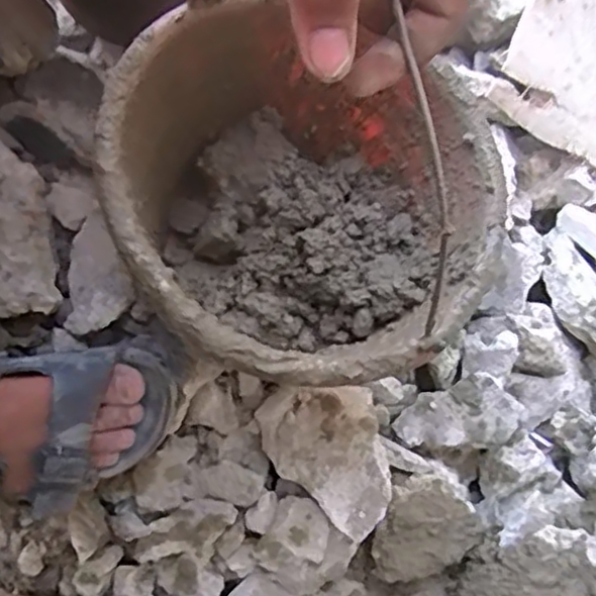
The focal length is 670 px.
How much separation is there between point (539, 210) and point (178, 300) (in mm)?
553

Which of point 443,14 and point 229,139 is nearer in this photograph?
point 443,14

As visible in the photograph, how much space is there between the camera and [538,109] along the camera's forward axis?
27.63 inches

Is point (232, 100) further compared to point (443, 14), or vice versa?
point (232, 100)

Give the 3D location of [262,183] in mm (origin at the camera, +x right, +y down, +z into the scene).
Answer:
(-26, -80, 481)

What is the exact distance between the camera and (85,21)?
54.5 centimetres

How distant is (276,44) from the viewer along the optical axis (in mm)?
461

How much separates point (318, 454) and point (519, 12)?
51.1 centimetres

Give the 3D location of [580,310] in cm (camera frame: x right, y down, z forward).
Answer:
(28.6, 1.4, 67.6)

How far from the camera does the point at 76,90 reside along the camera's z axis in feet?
1.796

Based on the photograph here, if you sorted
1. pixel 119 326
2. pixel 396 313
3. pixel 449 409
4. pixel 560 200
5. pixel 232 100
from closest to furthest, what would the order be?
pixel 396 313
pixel 232 100
pixel 119 326
pixel 449 409
pixel 560 200

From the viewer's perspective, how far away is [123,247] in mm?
351

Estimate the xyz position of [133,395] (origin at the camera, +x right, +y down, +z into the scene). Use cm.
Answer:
(-11.8, 7.1, 47.9)

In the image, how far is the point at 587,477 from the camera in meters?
0.625

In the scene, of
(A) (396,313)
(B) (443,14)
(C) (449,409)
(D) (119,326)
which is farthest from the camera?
(C) (449,409)

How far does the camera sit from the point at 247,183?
1.591 feet

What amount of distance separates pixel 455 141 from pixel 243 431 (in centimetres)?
30.0

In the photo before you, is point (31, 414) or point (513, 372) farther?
point (513, 372)

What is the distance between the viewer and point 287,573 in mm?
559

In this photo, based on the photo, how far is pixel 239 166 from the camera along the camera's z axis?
0.489m

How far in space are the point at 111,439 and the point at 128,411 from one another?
0.026 meters

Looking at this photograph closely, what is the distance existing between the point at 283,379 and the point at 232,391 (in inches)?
9.77

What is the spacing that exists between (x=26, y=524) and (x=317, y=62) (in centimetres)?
45.0
